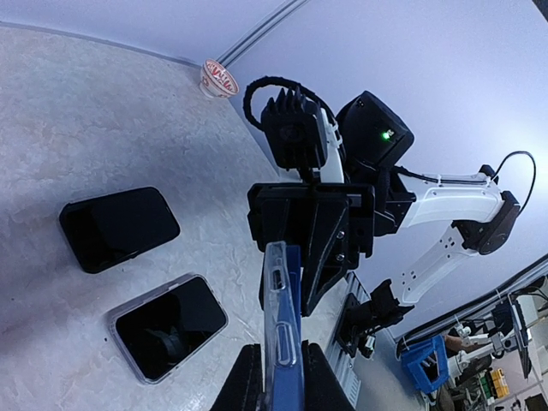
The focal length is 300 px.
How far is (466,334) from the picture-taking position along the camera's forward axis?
3.657 feet

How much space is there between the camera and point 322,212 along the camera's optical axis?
204 mm

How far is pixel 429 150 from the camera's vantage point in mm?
708

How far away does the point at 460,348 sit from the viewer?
3.737ft

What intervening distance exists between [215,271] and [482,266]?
0.737 meters

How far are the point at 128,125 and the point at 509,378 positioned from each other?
4.551 meters

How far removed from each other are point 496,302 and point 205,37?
43.26 inches

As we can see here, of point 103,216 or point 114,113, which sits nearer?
point 103,216

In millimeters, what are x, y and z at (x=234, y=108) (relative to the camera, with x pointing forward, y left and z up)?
(795, 112, 268)

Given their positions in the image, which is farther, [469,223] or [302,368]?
[469,223]

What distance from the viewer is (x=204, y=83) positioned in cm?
65.9

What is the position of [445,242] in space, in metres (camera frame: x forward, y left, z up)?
(0.517, -0.329, -0.071)

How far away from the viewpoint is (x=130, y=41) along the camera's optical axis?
0.543 meters

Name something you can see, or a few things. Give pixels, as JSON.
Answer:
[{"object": "clear phone case", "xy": [276, 291]}]

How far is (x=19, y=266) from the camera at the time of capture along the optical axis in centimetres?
19.2

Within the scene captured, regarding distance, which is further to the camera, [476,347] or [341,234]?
[476,347]

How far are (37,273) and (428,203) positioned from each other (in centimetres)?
43.3

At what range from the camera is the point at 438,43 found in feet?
2.079
